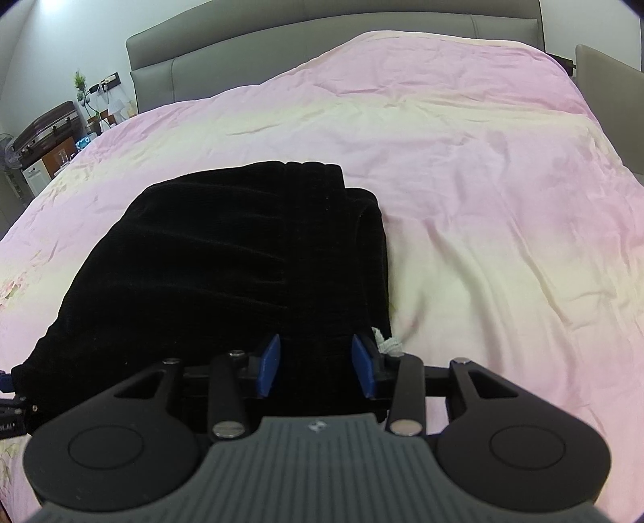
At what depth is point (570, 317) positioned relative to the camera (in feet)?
0.563

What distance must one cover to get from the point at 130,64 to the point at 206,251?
1.687m

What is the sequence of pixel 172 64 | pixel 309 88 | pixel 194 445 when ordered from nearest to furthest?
pixel 194 445
pixel 309 88
pixel 172 64

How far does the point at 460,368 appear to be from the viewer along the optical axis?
84 mm

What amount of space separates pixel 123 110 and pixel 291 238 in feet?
6.313

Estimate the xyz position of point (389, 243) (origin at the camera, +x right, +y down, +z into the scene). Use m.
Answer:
(0.064, -0.026, 0.270)

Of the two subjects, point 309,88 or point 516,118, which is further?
point 309,88

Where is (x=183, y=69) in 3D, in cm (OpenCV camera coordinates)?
(-61.9, -91.4, 102.5)

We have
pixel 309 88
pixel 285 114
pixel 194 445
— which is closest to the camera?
pixel 194 445

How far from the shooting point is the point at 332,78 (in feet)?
2.320

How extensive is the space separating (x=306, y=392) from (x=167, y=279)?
11.4 cm

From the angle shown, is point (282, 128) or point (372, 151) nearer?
point (372, 151)

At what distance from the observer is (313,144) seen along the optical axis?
0.448m

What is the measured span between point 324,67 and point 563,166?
73.7 cm

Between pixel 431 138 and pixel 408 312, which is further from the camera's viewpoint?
pixel 431 138

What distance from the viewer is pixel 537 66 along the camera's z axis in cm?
52.0

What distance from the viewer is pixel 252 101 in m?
0.726

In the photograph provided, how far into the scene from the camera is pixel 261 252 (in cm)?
18.0

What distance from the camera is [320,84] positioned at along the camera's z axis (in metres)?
0.715

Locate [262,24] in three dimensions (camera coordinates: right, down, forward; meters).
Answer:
(-0.237, -1.014, 0.903)

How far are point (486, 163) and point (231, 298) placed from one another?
363 millimetres

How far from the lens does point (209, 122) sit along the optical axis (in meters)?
0.671

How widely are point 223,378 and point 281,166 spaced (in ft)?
0.609
